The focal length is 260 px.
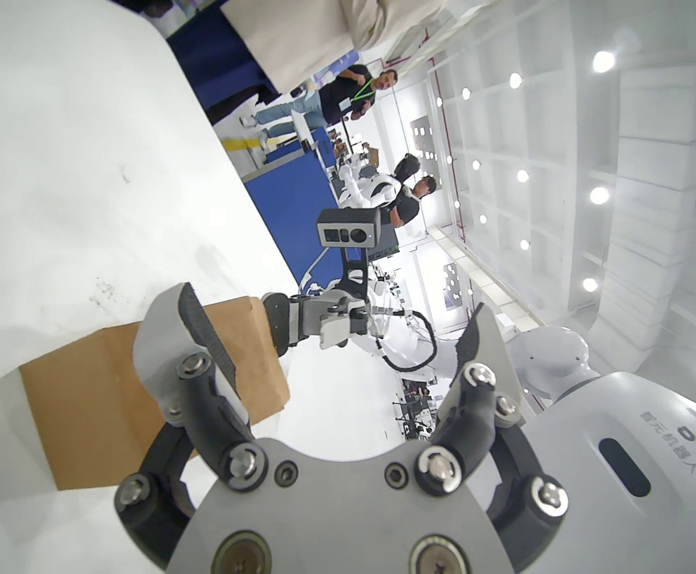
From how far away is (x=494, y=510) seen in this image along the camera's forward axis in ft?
0.211

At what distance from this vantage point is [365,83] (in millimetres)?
2427

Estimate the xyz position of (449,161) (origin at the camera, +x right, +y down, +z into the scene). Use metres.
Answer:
(2.584, -3.085, 5.933)

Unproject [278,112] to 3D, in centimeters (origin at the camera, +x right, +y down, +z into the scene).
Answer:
(-64.7, -193.1, 270.4)

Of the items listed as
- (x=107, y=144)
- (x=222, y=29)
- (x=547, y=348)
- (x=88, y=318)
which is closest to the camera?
(x=88, y=318)

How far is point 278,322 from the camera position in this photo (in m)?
0.256

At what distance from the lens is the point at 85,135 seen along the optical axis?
229mm

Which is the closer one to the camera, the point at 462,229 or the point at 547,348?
the point at 547,348

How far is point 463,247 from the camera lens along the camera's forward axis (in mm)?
6087

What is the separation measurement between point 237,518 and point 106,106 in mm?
404

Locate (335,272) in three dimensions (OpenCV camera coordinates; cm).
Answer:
(-1.7, -10.5, 128.8)

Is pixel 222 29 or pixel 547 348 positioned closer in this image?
pixel 547 348

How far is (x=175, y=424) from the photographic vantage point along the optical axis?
7.5 centimetres

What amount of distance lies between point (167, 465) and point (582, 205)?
17.136ft

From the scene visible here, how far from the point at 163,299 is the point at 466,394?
0.104 meters

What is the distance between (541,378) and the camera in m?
0.467

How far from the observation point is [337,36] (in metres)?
0.653

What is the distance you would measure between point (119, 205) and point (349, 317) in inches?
10.00

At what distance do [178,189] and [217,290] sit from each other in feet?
0.475

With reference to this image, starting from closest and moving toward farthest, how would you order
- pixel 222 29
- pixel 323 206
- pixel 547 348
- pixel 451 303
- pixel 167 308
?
pixel 167 308
pixel 547 348
pixel 222 29
pixel 323 206
pixel 451 303

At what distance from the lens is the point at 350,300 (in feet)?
0.926

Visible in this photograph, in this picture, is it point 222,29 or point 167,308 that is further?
point 222,29

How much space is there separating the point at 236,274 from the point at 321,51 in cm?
69.4
